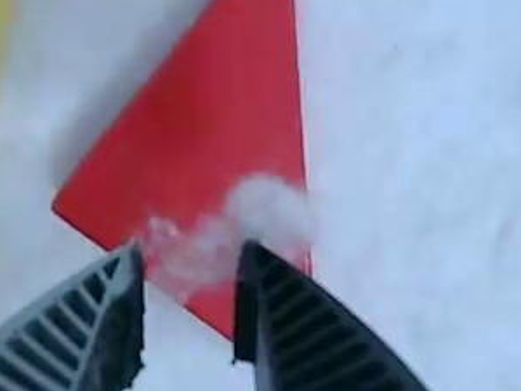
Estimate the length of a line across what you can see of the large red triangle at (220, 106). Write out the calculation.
True size ≈ 3.4 cm
Edges: (165, 62), (304, 175)
Apparent size = √((304 - 165)² + (175 - 62)²) = 179 px
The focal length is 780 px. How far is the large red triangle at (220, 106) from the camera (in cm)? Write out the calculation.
Distance from the camera = focal length × true size / apparent size = 780 × 3.4 / 179 = 14.8 cm
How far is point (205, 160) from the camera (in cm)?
14.7
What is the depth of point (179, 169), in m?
0.148
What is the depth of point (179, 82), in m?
0.143
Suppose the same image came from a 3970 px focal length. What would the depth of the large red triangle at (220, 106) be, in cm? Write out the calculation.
Distance from the camera = focal length × true size / apparent size = 3970 × 3.4 / 179 = 75.4 cm
